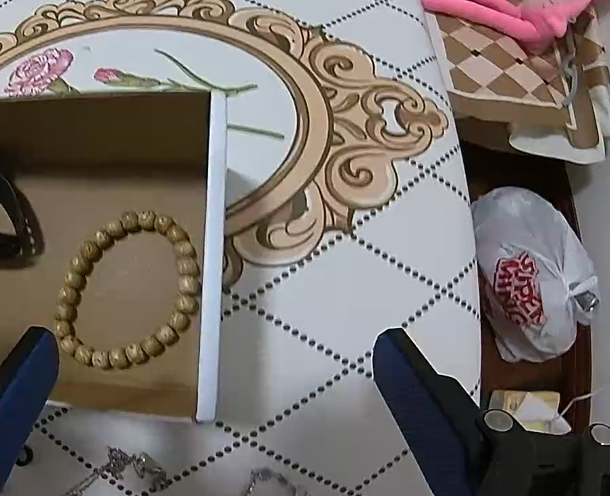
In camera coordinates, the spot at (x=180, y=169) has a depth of 7.9 inches.
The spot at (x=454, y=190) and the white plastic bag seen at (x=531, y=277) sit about 15.1 inches from each other.
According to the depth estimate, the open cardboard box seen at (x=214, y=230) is 5.3 inches from the camera.
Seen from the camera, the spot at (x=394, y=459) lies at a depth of 7.8 inches.
